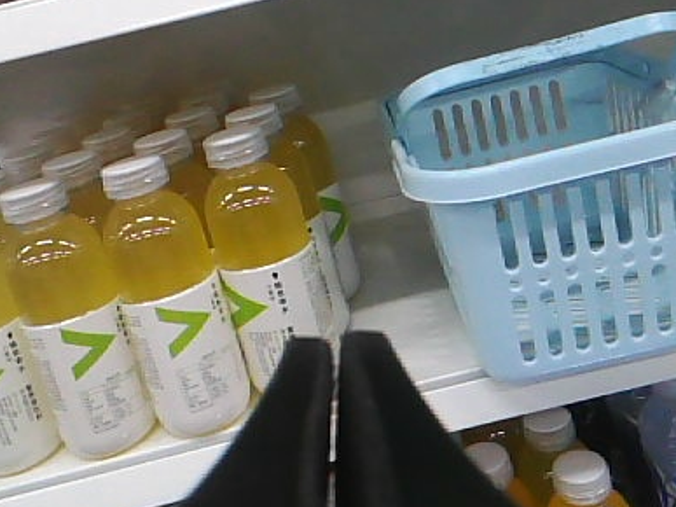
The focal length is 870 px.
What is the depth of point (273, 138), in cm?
62.6
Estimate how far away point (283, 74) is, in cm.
85.1
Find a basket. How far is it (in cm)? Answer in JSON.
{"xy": [582, 268], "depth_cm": 50.3}
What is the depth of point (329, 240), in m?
0.644
